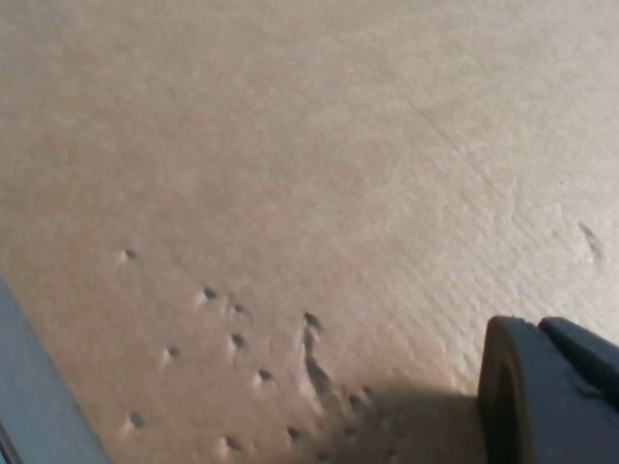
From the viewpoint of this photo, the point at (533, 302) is 13 centimeters away.
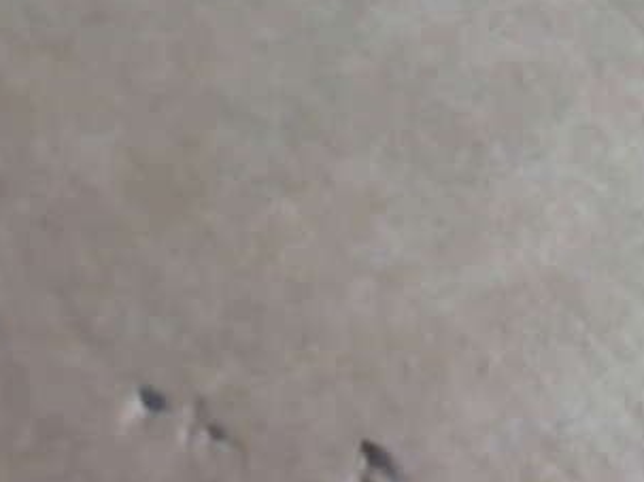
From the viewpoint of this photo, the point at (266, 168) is 12 centimeters away.
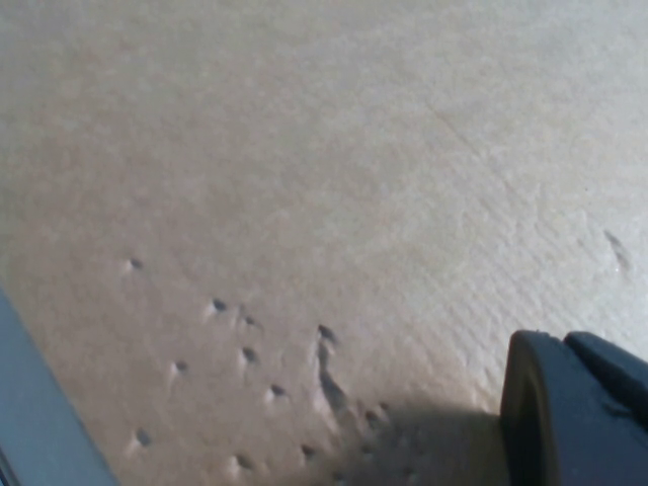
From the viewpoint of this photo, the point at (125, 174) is 11 centimeters away.
